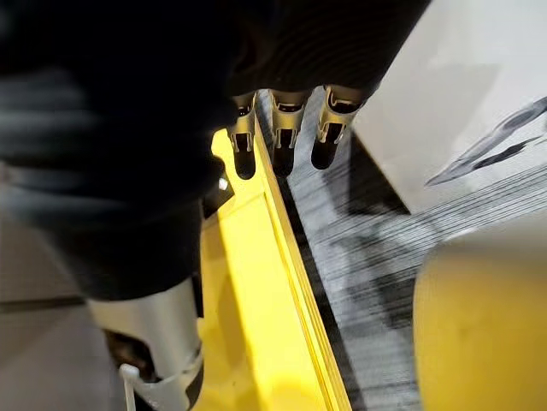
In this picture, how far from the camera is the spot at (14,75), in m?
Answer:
0.037
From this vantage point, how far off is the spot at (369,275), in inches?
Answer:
22.1
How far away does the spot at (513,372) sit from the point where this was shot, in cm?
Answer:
9.1
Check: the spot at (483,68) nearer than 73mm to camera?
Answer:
no
